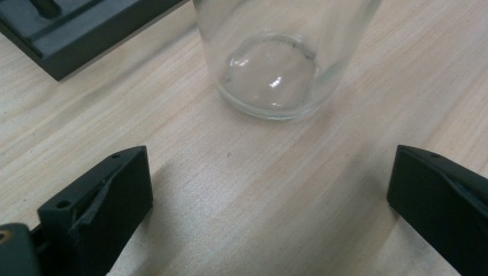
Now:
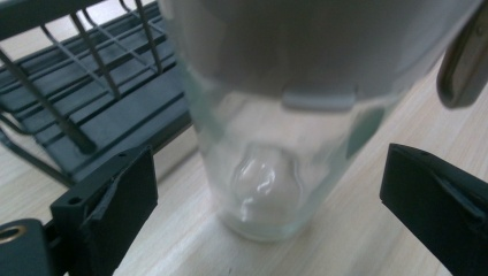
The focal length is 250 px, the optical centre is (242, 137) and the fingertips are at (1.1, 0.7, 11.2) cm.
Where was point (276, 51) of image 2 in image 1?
out of view
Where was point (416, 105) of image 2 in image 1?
out of view
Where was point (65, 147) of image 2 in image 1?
[20, 9]
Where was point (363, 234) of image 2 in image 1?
[395, 119]
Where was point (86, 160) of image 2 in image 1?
[49, 25]
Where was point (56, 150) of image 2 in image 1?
[9, 11]
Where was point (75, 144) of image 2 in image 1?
[33, 5]
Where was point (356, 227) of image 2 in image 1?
[387, 112]
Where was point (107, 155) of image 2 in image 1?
[77, 23]
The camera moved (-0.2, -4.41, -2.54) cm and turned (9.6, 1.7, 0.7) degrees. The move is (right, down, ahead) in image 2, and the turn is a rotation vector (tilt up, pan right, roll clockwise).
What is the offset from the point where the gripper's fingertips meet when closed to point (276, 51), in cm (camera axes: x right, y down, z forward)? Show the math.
In image 1: out of view, so can't triangulate
Estimated depth ≈ 7.8 cm
Right of the camera = (x - centre x) × depth / focal length = (276 - 242) × 7.8 / 250 = 1.1 cm
Down from the camera = (y - centre y) × depth / focal length = (51 - 137) × 7.8 / 250 = -2.7 cm
From the fingertips = (right, down, depth) - fingertips = (1.1, -2.7, 7.8) - (1.1, 0.7, 11.2) = (0.0, -3.4, -3.4) cm
Between the fingers? no
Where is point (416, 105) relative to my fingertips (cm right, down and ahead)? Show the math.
In image 1: out of view, so can't triangulate
Estimated depth ≈ 19.4 cm
Right of the camera = (x - centre x) × depth / focal length = (416 - 242) × 19.4 / 250 = 13.5 cm
Down from the camera = (y - centre y) × depth / focal length = (105 - 137) × 19.4 / 250 = -2.5 cm
From the fingertips = (right, down, depth) - fingertips = (13.5, -2.5, 19.4) - (1.1, 0.7, 11.2) = (12.4, -3.2, 8.2) cm
Between the fingers? no
